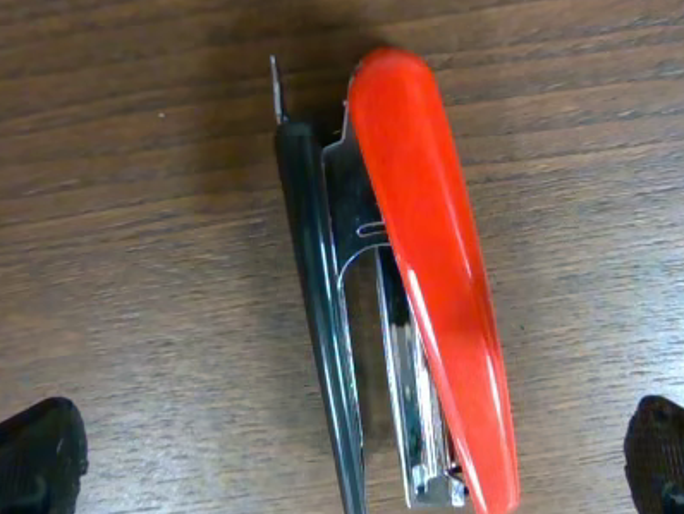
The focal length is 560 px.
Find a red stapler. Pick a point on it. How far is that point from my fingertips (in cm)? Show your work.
Where the fingertips would meet: pixel (354, 424), depth ≈ 9.5 cm
Red stapler: pixel (372, 184), depth ≈ 9.9 cm
Ahead = object depth - fingertip depth = 9.9 - 9.5 = 0.4 cm
Right of the fingertips ≈ 0.3 cm
Down from the fingertips ≈ -4.1 cm
Straight-line distance = √(ahead² + right² + down²) = √(0.4² + 0.3² + (-4.1)²) = 4.1 cm
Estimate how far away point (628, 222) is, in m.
0.125
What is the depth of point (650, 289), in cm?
13.0
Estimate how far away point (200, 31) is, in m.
0.112
